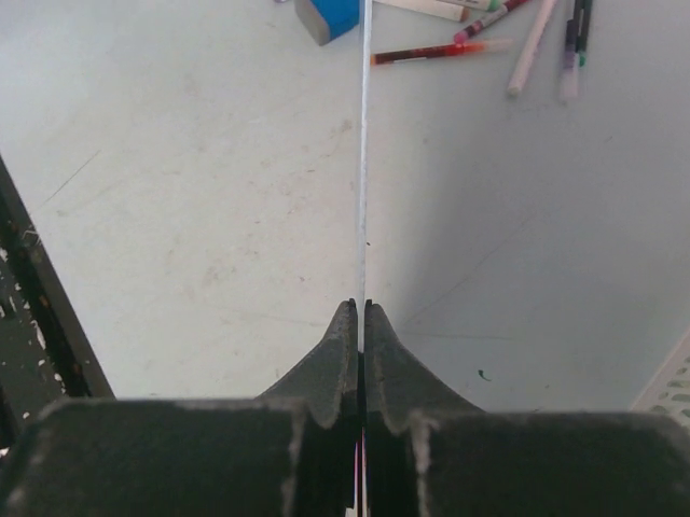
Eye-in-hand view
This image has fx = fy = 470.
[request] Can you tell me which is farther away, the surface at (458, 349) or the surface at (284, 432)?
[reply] The surface at (458, 349) is deeper.
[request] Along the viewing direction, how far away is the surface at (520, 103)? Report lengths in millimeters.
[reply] Roughly 412 millimetres.
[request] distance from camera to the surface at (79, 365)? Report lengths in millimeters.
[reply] Somewhere near 367 millimetres.
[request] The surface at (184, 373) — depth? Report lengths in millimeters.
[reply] 362 millimetres from the camera.
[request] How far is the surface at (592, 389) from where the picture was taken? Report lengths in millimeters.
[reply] Looks like 355 millimetres.
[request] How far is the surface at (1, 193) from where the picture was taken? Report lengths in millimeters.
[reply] 399 millimetres from the camera.
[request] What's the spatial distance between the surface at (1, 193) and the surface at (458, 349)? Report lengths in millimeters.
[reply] That's roughly 400 millimetres.
